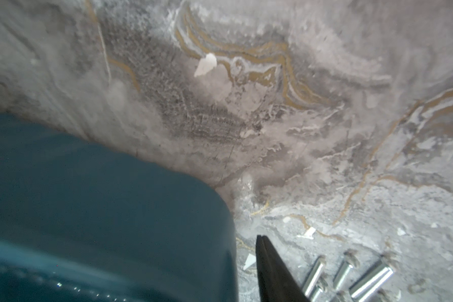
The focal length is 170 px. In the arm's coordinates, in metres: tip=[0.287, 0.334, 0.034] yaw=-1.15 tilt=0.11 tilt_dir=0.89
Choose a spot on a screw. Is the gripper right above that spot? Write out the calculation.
Screw: at (318, 267)
Going straight down, the gripper lands at: (238, 216)
Offset right in the image ≈ 0.060 m
Offset up in the image ≈ -0.041 m
Image right, in the arm's axes = (cos(yaw), sin(yaw)) = (cos(-1.15), sin(-1.15)) = (0.408, -0.913)
Image up, in the arm's axes = (-sin(yaw), cos(yaw)) = (0.913, 0.408)
Move = offset right · image right + offset up · image up = 0.060 · (0.408, -0.913) + (-0.041) · (0.913, 0.408) = (-0.013, -0.072) m
Target = tip + move = (0.287, 0.334) + (-0.013, -0.072) = (0.274, 0.262) m
Length of the move = √((-0.013)² + (-0.072)²) = 0.073 m
Lined up (within 0.02 m)? 0.073 ≥ 0.02, so no
